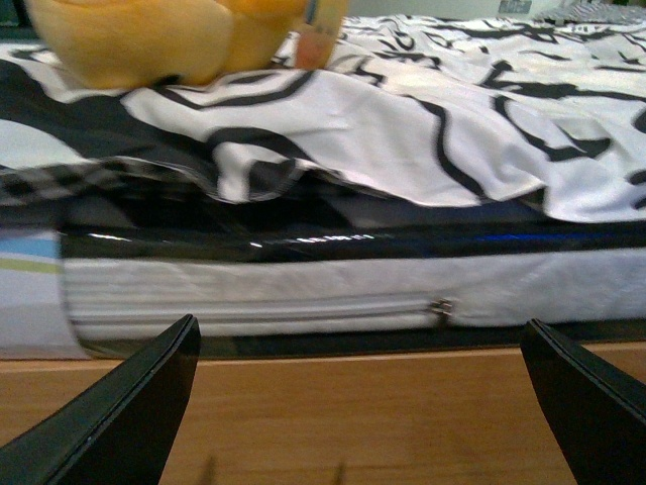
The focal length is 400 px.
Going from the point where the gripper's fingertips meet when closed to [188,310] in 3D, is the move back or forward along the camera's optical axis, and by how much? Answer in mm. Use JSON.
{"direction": "forward", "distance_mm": 91}

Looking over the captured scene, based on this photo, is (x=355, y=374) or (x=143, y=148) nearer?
(x=143, y=148)

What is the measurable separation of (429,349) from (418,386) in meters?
0.027

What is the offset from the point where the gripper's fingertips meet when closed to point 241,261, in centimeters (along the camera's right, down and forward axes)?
(-5.1, -1.5, 10.8)

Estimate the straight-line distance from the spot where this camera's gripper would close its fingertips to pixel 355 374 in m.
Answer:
0.153

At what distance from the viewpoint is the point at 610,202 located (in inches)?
8.82

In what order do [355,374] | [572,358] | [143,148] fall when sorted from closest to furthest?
[572,358], [143,148], [355,374]

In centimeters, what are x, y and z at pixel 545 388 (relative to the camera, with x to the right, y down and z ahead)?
(5.0, 3.2, 9.0)

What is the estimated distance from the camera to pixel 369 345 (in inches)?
9.40

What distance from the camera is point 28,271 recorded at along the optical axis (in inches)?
8.04

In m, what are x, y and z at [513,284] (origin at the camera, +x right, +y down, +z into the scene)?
(0.109, 0.021, 0.230)

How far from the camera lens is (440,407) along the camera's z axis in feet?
0.847

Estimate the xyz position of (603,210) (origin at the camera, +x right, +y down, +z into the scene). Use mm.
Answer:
(157, -21, 224)

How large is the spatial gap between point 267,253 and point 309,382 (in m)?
0.089

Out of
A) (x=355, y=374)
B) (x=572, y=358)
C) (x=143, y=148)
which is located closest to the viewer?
(x=572, y=358)

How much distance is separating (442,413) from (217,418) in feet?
0.471

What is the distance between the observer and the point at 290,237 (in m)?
0.212

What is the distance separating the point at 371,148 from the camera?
8.41 inches

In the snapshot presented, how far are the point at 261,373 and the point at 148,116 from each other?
0.513 ft

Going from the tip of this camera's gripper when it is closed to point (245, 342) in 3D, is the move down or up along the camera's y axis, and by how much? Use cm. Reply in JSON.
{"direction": "down", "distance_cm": 3.3}

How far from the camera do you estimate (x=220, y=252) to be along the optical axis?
0.681ft

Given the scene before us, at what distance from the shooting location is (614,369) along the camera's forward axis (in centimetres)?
7.9

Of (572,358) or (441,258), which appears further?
(441,258)

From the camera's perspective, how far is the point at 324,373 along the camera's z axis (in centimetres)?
24.3

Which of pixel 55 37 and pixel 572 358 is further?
pixel 55 37

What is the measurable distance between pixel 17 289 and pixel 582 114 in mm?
359

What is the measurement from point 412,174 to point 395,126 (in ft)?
0.087
